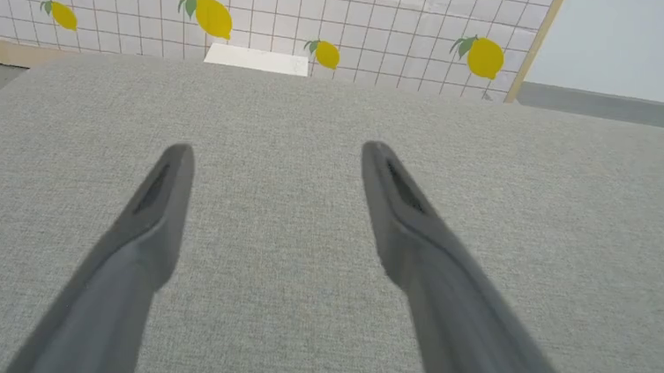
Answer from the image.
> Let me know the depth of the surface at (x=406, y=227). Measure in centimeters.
9.5
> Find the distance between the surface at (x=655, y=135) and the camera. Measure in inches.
19.5
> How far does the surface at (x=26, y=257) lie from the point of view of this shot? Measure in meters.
0.229
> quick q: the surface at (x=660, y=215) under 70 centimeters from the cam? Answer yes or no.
Yes
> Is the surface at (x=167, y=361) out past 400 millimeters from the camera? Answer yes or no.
No
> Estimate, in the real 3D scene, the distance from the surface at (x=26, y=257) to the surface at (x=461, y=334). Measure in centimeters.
24.8
